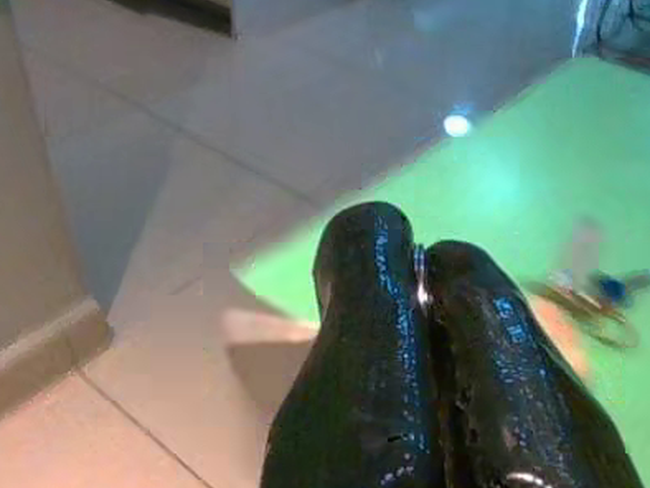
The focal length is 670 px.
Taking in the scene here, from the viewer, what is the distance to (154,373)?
3.284 ft

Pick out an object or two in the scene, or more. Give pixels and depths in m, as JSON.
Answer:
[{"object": "keys", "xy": [591, 297], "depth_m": 0.364}]

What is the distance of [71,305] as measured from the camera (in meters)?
0.962

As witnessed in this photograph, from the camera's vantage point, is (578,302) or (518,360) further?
(578,302)

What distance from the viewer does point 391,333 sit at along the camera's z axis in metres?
0.069

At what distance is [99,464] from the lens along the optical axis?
2.965 feet

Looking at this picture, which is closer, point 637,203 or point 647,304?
point 647,304

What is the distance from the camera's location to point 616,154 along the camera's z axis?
48.3 centimetres

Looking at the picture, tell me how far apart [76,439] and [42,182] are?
13.63 inches

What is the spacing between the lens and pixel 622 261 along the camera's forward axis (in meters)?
0.391

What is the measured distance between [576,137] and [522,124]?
0.137 feet

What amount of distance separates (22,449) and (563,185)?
79.2 cm

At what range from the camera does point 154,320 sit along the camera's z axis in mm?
1069

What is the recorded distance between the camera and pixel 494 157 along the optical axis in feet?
1.536

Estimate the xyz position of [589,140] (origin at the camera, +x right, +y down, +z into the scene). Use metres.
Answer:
(0.200, -0.078, 0.495)

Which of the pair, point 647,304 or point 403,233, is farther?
point 647,304

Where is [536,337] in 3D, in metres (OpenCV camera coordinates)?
(0.023, 0.010, 0.072)

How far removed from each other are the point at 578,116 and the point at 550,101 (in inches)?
1.11
